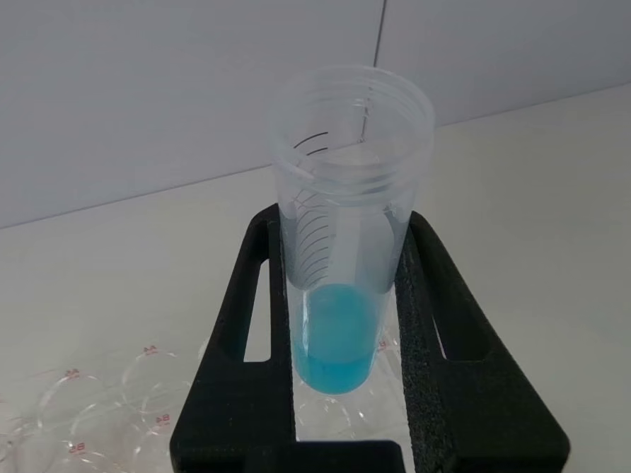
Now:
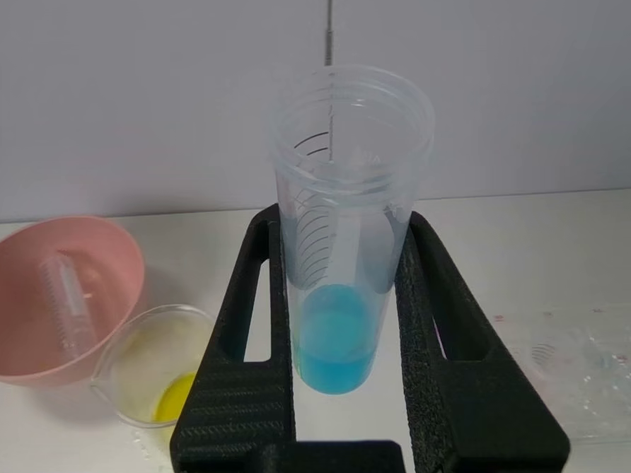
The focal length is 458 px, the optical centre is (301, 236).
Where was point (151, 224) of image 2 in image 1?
out of view
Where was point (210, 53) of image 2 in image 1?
out of view
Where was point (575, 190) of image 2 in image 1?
[240, 172]
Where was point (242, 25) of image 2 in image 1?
out of view
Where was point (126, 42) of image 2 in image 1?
out of view
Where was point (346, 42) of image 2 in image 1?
out of view
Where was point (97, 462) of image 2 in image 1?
out of view
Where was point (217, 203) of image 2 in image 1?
out of view
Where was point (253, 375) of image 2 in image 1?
on the gripper
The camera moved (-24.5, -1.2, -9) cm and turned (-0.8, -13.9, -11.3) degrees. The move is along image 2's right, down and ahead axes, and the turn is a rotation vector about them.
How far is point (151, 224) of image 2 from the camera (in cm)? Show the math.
Same point in image 1: out of view, so can't triangulate
Depth ~ 49.4 cm
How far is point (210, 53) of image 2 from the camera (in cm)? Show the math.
Same point in image 1: out of view, so can't triangulate
Depth ~ 35.5 cm
